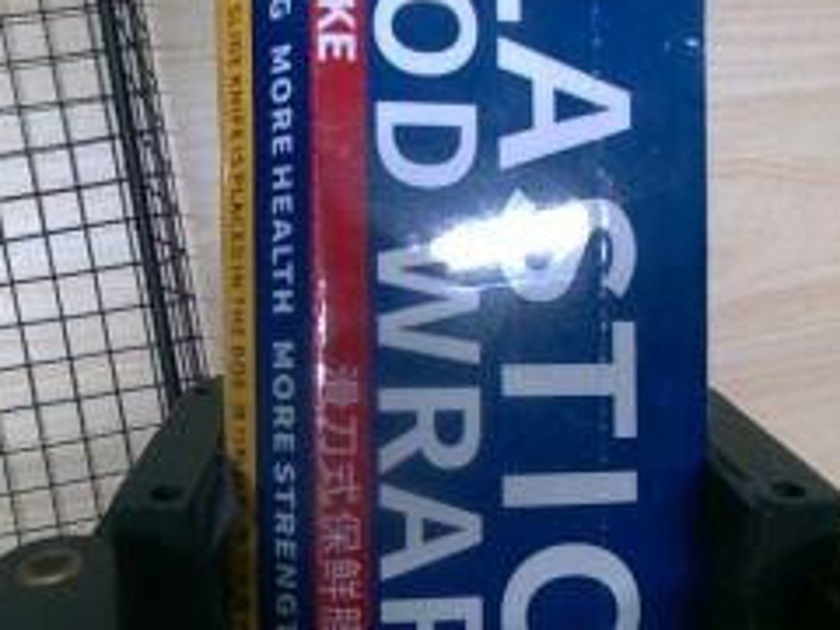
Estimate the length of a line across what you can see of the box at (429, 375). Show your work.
Actual size ≈ 4.8 cm
Endpoints: (229, 378), (702, 373)
Size in pixels = √((702 − 229)² + (378 − 373)²) = 473 px
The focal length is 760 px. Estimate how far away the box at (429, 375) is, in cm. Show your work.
Distance = focal length × actual size ÷ size in pixels = 760 × 4.8 ÷ 473 = 7.7 cm
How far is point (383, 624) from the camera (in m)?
0.072
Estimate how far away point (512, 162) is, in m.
0.075
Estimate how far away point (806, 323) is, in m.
0.264
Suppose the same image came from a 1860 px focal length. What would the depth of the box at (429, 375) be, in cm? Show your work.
Distance = focal length × actual size ÷ size in pixels = 1860 × 4.8 ÷ 473 = 18.9 cm
